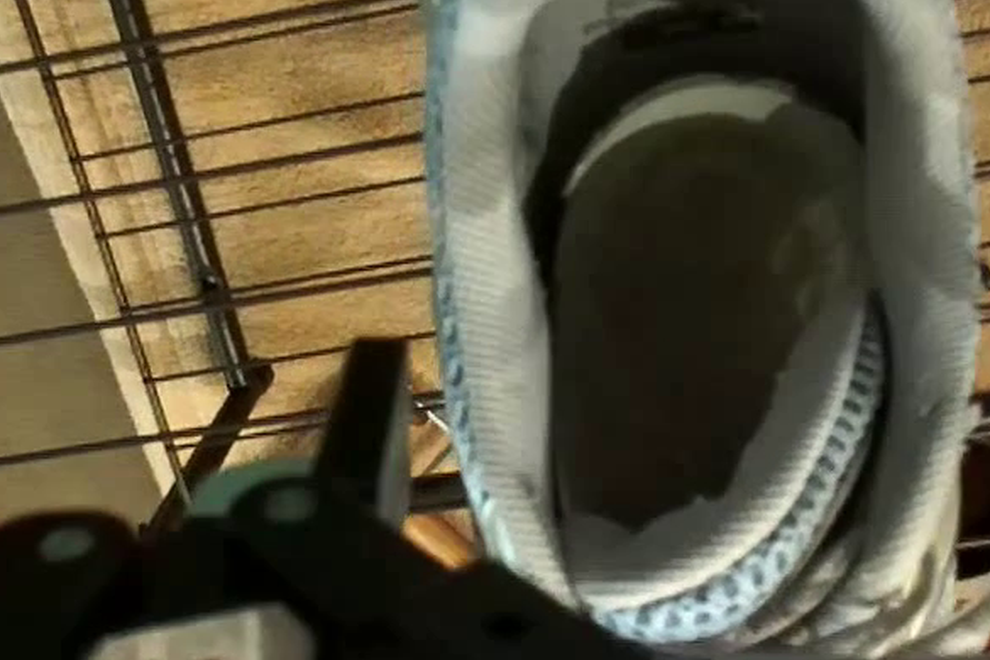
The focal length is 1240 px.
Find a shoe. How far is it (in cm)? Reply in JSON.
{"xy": [701, 173], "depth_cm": 20.6}
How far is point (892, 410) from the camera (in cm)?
17.0
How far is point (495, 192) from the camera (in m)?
0.169
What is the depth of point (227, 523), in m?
0.113
